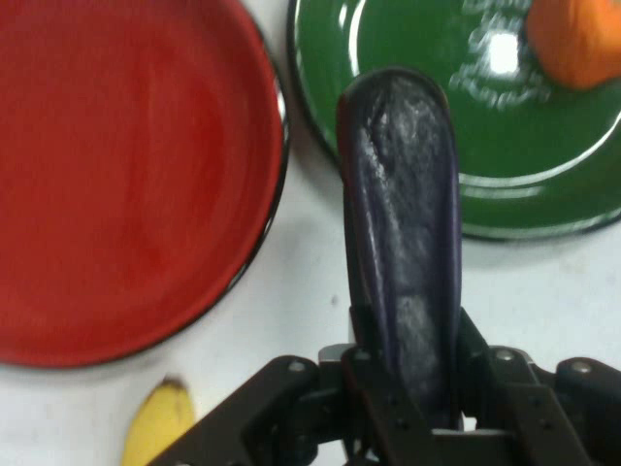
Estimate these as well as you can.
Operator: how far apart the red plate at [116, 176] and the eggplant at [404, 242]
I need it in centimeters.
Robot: approx 21 cm
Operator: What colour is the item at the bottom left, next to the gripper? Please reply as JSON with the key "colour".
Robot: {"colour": "yellow"}
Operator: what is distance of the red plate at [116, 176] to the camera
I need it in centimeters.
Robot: Looks like 32 cm.
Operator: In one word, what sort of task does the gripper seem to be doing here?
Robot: Sorting
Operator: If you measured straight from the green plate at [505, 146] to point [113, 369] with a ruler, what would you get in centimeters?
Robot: ~24 cm
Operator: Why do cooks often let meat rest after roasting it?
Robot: Resting helps the meat hold on to its juices, so less runs out when it's carved.
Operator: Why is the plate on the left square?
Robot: The plate on the left is actually round, not square.
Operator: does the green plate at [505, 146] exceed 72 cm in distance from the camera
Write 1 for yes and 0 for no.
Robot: 0
